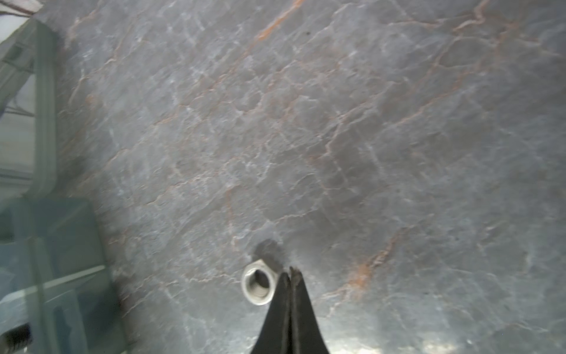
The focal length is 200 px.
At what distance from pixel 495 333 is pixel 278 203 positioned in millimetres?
127

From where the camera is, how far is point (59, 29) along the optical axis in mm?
225

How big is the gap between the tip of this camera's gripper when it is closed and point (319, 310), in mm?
45

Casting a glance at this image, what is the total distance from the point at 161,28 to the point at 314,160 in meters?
0.181

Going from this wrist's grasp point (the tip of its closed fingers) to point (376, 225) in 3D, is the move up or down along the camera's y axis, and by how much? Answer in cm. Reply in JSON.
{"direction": "up", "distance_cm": 2.0}

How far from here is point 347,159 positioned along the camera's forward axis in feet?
0.408

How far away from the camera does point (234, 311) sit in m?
0.138

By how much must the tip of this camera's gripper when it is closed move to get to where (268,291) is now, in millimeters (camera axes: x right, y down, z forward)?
(-12, 19, 27)

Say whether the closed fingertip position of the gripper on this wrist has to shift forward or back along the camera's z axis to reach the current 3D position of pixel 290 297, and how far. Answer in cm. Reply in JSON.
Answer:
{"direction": "back", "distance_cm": 2.0}

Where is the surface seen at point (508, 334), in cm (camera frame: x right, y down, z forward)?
(10.5, 7.5, 9.6)

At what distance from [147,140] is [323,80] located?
15.6cm

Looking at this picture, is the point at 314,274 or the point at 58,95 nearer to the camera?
the point at 314,274

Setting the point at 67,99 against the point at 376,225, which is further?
the point at 67,99

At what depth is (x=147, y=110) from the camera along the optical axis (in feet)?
0.579

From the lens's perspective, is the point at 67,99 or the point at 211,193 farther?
the point at 67,99

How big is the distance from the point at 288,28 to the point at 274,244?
142 mm

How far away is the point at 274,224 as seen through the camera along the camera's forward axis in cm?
13.5

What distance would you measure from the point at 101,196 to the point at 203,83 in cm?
13.8

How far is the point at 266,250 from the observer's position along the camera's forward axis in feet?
0.442

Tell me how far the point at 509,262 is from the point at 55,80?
0.407 m

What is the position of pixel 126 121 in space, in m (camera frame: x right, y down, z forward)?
(-0.151, -0.042, 0.183)

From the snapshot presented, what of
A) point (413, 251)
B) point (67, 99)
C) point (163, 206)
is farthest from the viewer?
point (67, 99)

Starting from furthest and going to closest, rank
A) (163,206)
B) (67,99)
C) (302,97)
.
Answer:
1. (67,99)
2. (163,206)
3. (302,97)

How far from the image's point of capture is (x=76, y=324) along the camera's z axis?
0.128m

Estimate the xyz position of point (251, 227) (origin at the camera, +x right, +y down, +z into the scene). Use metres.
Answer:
(-0.027, 0.037, 0.139)

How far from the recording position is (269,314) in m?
0.068

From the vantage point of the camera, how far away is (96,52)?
0.203 meters
